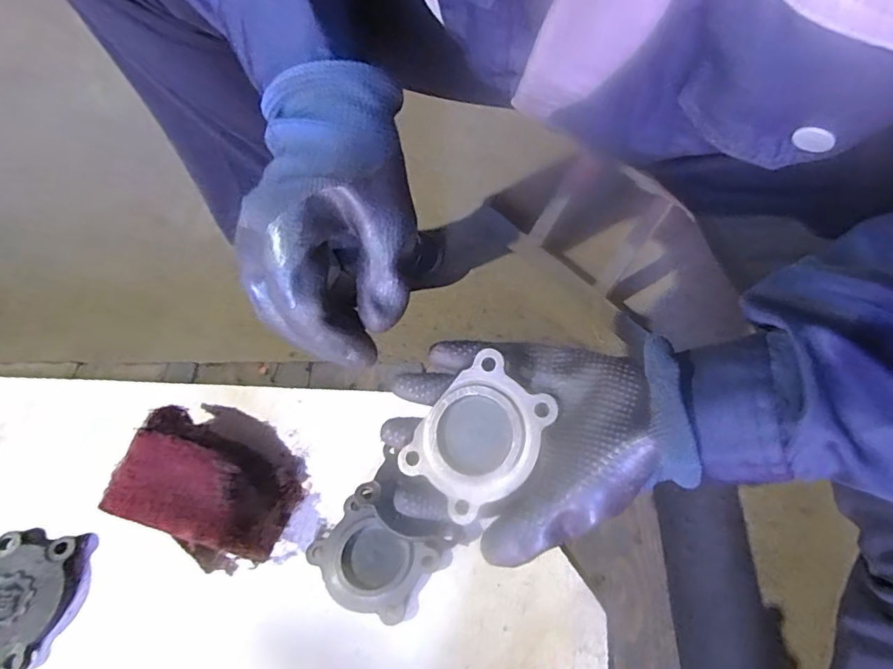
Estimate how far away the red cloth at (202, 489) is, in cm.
37.7
